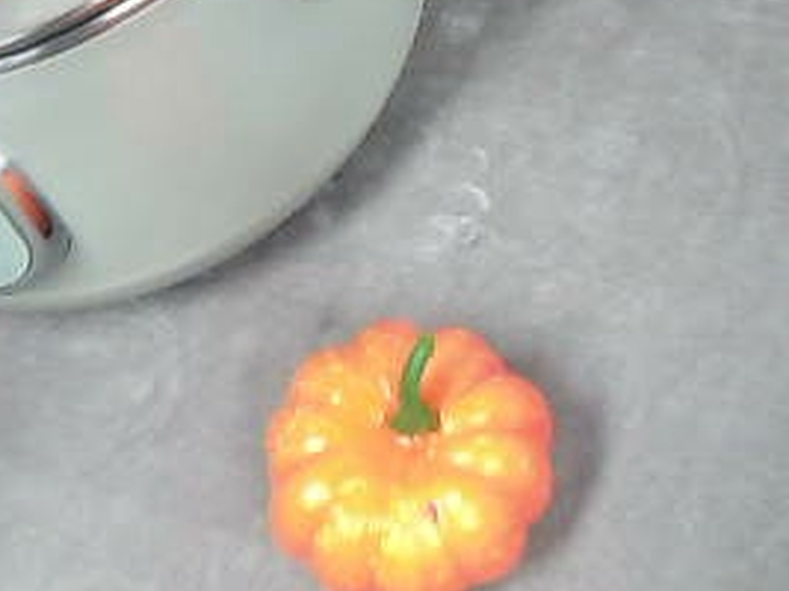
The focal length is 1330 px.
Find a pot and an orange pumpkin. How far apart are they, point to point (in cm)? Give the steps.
Pot: pixel (33, 33), depth ≈ 33.4 cm
Orange pumpkin: pixel (409, 444), depth ≈ 36.4 cm
Difference in the image plane ≈ 14.2 cm
Depth difference = 36.4 - 33.4 = 3.0 cm
Distance = √(difference in the image plane² + depth difference²) = √(14.2² + 3.0²) = 14.5 cm
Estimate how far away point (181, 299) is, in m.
0.459
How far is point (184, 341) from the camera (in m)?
0.452
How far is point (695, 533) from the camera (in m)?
0.386
